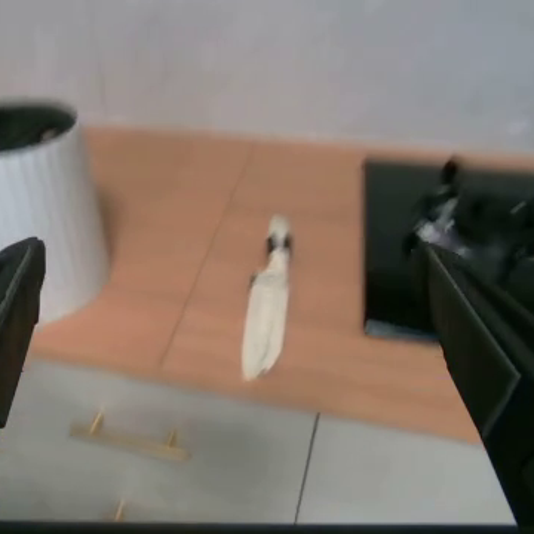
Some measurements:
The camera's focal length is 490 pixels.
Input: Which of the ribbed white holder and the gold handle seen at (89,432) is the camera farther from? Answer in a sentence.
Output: Checking the ribbed white holder against the gold handle seen at (89,432), the farther from the camera turns out to be the gold handle.
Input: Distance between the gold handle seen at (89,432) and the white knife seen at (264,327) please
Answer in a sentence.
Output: The white knife seen at (264,327) lies at a distance from the gold handle seen at (89,432) of about 270 mm.
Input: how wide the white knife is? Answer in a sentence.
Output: The physical width of the white knife comes out to 39 mm.
